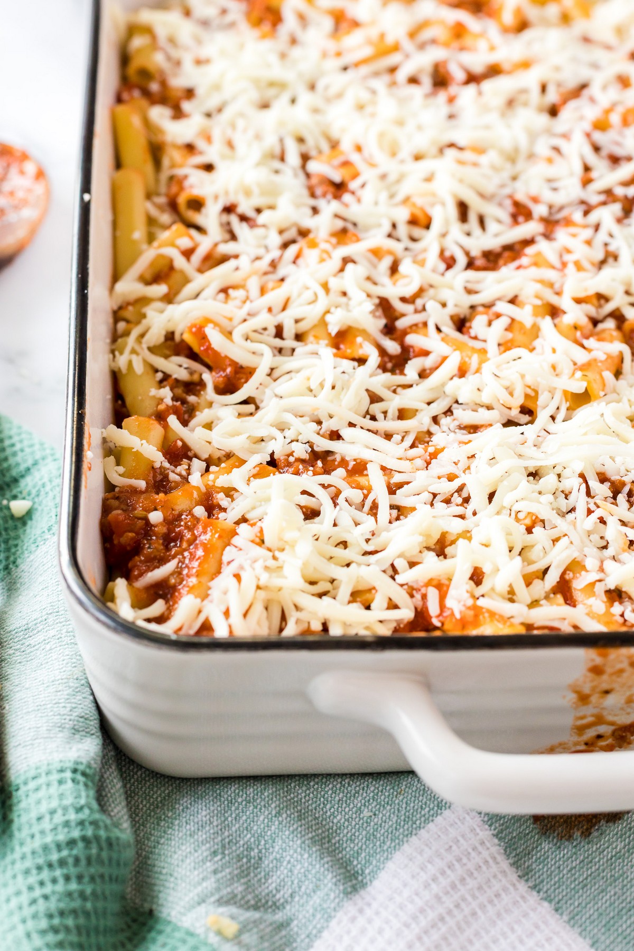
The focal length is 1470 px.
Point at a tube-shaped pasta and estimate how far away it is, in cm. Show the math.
Pixel: (128, 218)
Endpoints: (118, 279), (129, 168)
Apparent size = sqrt((129 - 118)^2 + (279 - 168)^2) = 112 px
Physical size: about 4.0 cm
Depth = focal length * physical size / apparent size = 1470 * 4.0 / 112 = 52.5 cm
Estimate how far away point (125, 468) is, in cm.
45.4
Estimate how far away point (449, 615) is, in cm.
41.9
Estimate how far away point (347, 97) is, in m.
0.584
